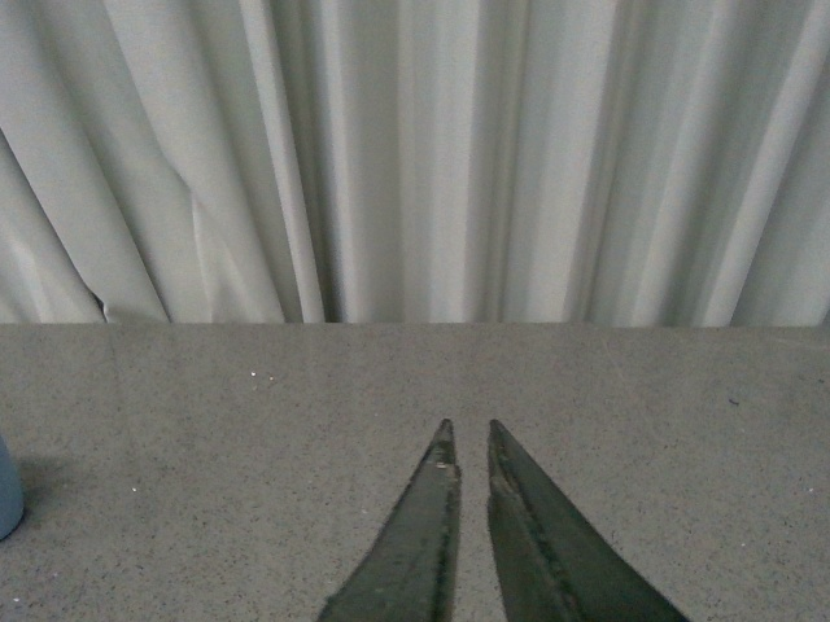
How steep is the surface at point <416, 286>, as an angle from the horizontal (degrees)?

Approx. 88°.

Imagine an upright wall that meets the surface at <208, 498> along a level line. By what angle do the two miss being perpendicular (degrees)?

Approx. 0°.

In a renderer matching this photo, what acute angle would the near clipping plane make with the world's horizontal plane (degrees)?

Approx. 60°.

